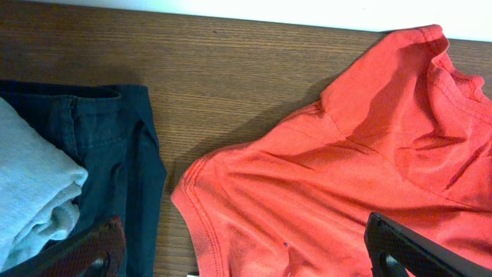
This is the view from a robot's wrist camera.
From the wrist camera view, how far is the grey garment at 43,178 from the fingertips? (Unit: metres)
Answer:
0.141 meters.
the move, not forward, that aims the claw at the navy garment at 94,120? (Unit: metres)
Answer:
0.114 meters left / 0.002 meters up.
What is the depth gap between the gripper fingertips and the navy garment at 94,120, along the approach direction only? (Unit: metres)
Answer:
0.104 meters.
